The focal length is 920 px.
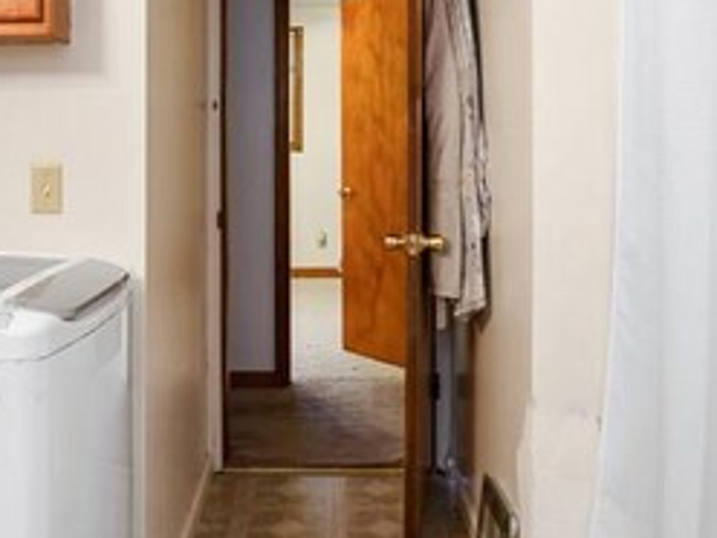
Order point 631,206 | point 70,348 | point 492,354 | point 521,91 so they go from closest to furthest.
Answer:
point 70,348, point 631,206, point 521,91, point 492,354

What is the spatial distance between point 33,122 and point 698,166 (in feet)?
4.61

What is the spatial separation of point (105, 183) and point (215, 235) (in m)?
1.40

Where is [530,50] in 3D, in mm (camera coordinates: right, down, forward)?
(395, -510, 2096)

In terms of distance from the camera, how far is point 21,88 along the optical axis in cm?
202

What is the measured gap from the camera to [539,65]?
2082mm

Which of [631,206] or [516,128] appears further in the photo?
[516,128]

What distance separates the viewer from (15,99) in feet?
6.66

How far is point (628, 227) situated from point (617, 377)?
296 mm

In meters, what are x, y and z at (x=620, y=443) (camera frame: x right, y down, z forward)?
(0.51, 0.33, 1.91)

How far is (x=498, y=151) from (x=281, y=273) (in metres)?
2.07

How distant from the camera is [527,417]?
2231mm

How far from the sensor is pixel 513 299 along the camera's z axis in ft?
7.93

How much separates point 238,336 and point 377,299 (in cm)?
85

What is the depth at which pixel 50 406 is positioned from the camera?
1366 mm

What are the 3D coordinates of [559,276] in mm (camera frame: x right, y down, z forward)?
(455, 7, 2145)

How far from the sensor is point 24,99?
79.9 inches

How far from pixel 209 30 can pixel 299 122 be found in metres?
4.23

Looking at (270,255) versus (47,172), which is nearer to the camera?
(47,172)

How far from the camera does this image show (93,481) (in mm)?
1614

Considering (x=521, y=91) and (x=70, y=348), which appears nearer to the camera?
(x=70, y=348)

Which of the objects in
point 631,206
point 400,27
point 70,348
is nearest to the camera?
point 70,348

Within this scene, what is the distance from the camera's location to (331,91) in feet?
25.1
